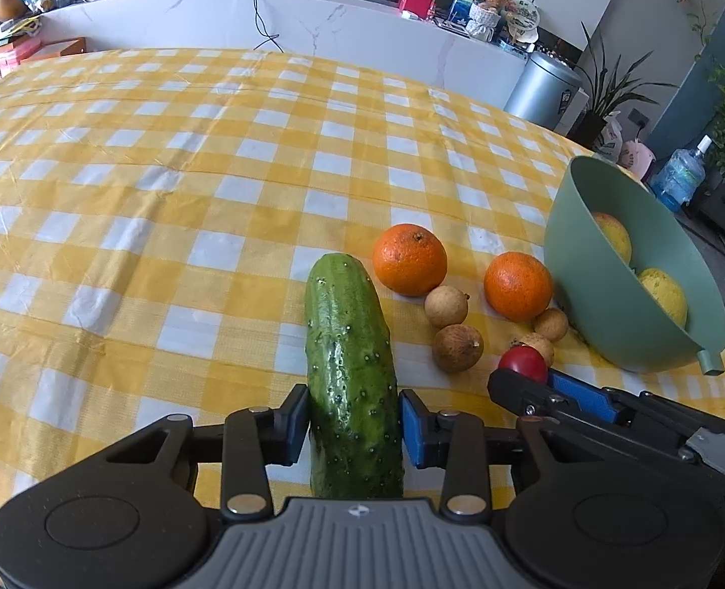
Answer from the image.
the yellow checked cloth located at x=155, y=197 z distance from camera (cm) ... 23
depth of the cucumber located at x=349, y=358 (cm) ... 14
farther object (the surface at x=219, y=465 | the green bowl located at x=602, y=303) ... green bowl located at x=602, y=303
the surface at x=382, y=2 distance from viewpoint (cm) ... 137
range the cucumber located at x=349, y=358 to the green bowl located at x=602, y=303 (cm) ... 17
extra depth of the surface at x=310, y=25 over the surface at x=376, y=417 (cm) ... 115
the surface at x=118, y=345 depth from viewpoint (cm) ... 16
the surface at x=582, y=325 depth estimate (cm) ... 23
